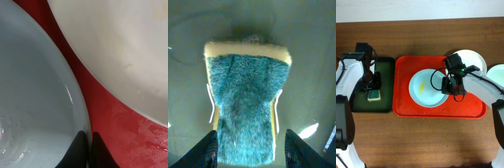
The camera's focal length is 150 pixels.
- lateral offset of the white plate at (x=150, y=56) from the gripper fingers (inches)? Answer in a sentence.
- The left-right offset of the white plate at (x=150, y=56) with respect to the end effector is 1.3 in to the right.
- Fingertips: closer than 0.49 in to the tray at (x=127, y=126)? (Y/N)
- N.
- Along the tool's pointing axis, how far past the tip is the white plate at (x=150, y=56) (inches)? Answer in a sentence.
- Depth-wise, along the approach, the white plate at (x=150, y=56) lies in front of the fingers by 0.4 in.
- In the end effector's frame, where vertically is the white plate at (x=150, y=56) compared with the gripper's line of pointing (inches)? Answer in a sentence.
- In the gripper's frame, the white plate at (x=150, y=56) sits relative to its pointing line, up or down, at 2.0 in up.
